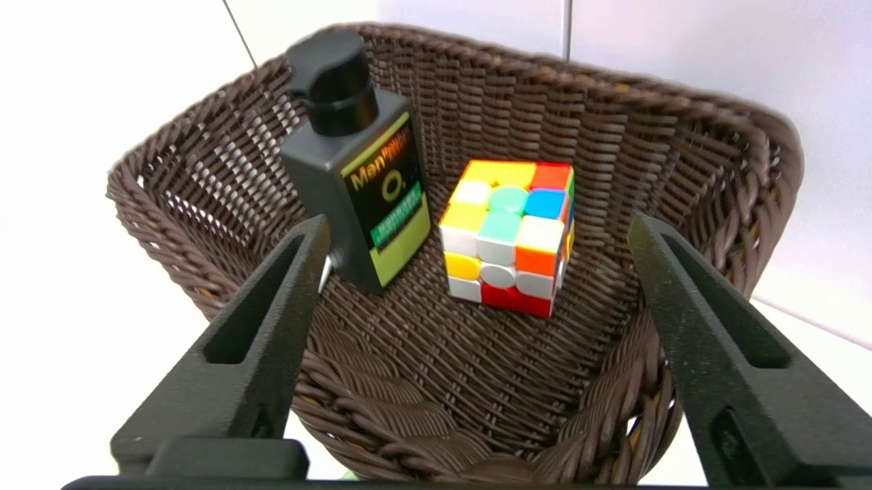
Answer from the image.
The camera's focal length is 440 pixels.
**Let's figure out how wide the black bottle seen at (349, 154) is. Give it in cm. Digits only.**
7

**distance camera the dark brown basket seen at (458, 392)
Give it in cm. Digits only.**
22

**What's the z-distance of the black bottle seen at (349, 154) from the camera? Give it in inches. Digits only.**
8

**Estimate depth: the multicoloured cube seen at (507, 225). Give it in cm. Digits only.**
22

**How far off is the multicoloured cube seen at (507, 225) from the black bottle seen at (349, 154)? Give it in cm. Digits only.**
8

